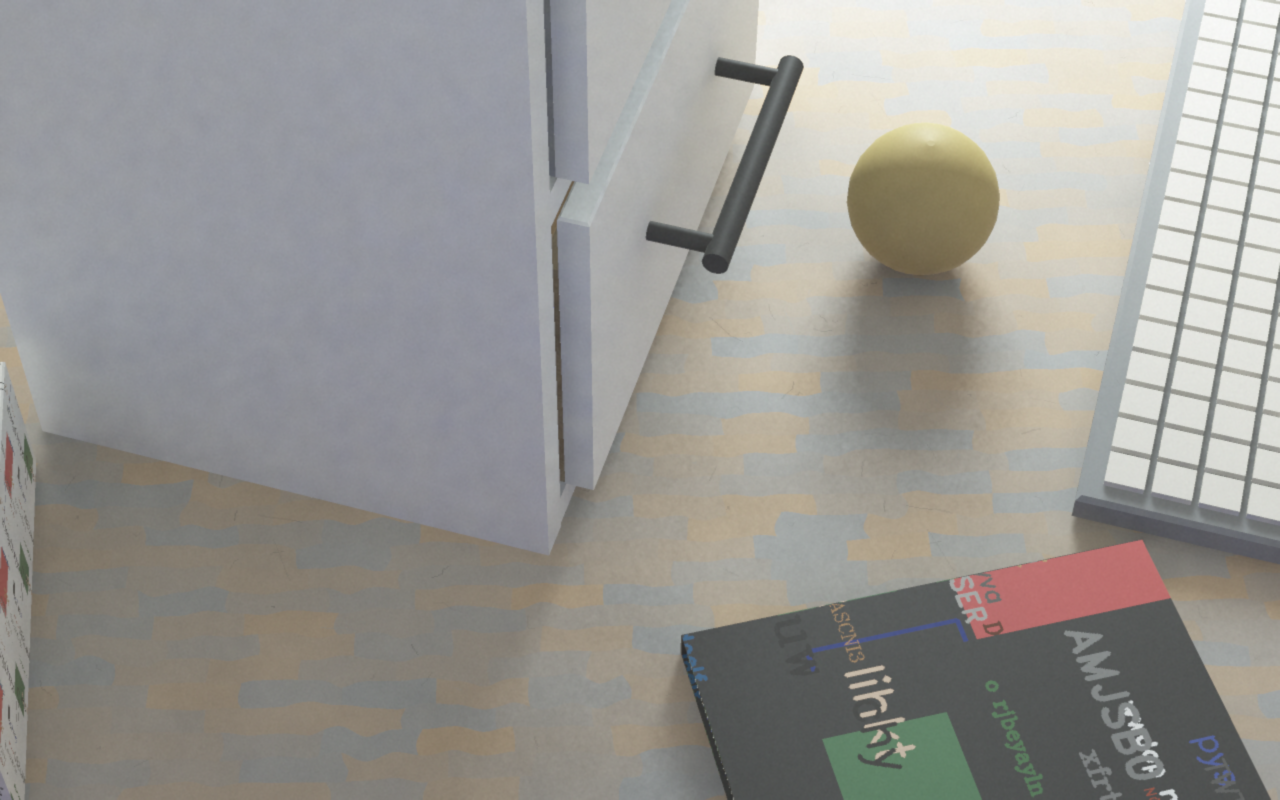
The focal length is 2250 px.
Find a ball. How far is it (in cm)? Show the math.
Location: (923, 199)
Edges: (847, 199), (999, 199)
Size in pixels = 999 − 847 = 152 px
Real size ≈ 6.5 cm
Distance from the camera = focal length × real size ÷ size in pixels = 2250 × 6.5 ÷ 152 = 96.2 cm
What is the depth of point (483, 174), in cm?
74.8
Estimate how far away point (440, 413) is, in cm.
85.2
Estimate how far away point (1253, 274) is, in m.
0.981
